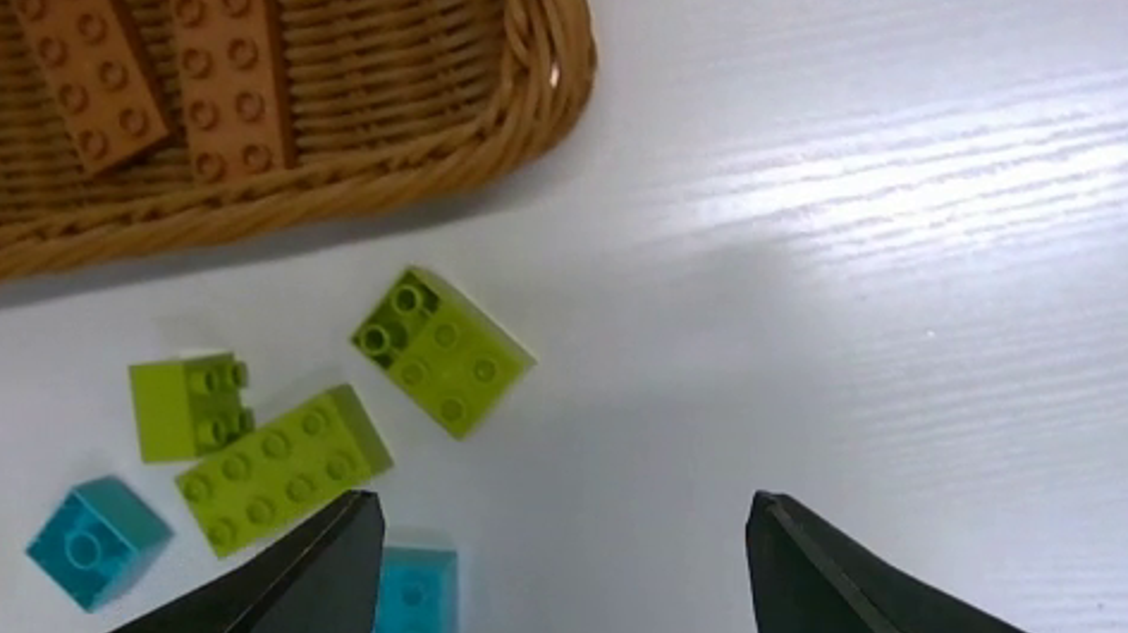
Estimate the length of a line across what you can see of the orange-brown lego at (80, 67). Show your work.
Real span ≈ 3.4 cm
Endpoints: (45, 83), (139, 41)
Span in pixels = √((139 - 45)² + (83 - 41)²) = 103 px
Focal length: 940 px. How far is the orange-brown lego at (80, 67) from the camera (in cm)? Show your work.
Depth = focal length × real span / span in pixels = 940 × 3.4 / 103 = 31.0 cm
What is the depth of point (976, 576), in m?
0.28
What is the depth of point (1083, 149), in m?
0.26
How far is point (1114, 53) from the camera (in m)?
0.26
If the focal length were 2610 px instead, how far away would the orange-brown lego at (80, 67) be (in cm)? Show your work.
Depth = focal length × real span / span in pixels = 2610 × 3.4 / 103 = 86.2 cm
